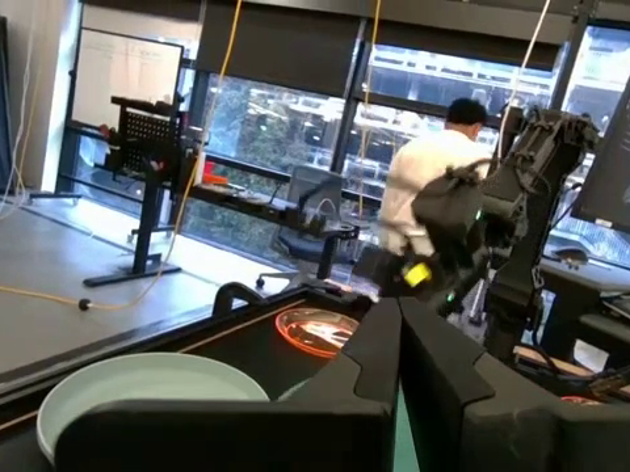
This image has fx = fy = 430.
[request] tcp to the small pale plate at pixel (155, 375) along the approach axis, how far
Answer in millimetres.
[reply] 266
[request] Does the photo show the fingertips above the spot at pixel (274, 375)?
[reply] yes
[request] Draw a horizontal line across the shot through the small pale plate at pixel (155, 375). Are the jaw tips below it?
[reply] no
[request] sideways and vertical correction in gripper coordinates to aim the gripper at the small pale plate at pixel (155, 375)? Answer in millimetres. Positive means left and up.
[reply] [+218, -226]
